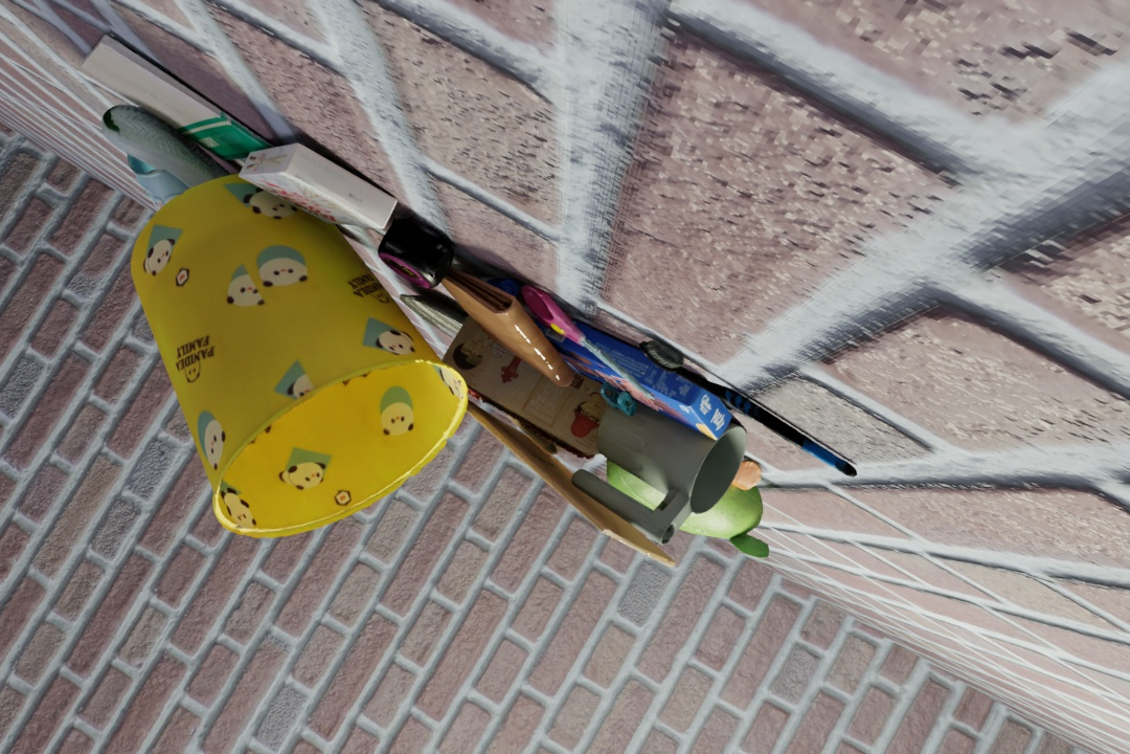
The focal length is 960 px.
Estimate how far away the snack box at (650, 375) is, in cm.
77.4
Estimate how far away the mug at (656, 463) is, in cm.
82.2
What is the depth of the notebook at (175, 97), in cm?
82.6
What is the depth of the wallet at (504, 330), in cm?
77.9
